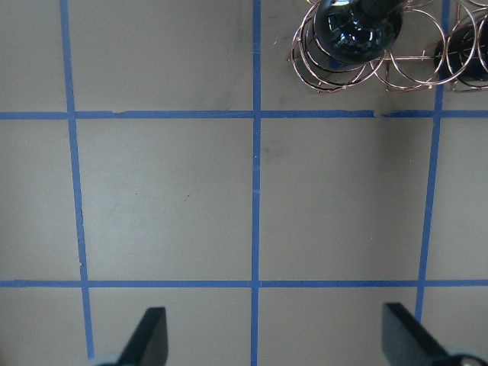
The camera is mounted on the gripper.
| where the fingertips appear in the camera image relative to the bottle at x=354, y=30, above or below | Below. |
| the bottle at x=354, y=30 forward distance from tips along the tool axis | 5 inches. |
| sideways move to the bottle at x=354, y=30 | 3 inches to the right. |
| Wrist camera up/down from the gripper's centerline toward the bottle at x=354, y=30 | Up. |
